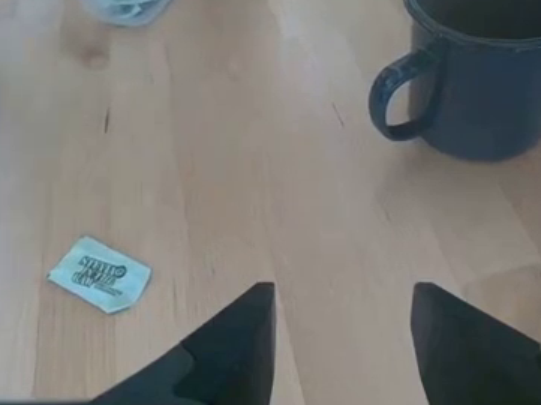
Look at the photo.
Operator: Relative move from jaws to the black mug at (x=505, y=18)? Use millimetres.
Robot: Right: 116 millimeters, then up: 76 millimeters, then forward: 228 millimeters
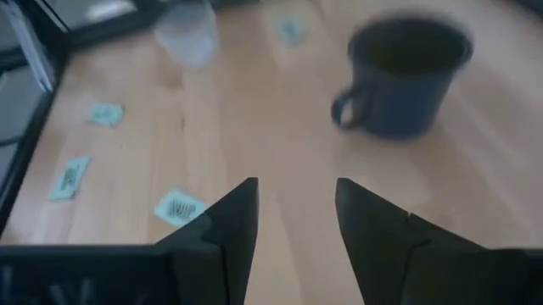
Operator: Relative move from jaws to the black mug at (x=410, y=51)? Use millimetres.
Robot: Right: 135 millimeters, then up: 55 millimeters, then forward: 213 millimeters
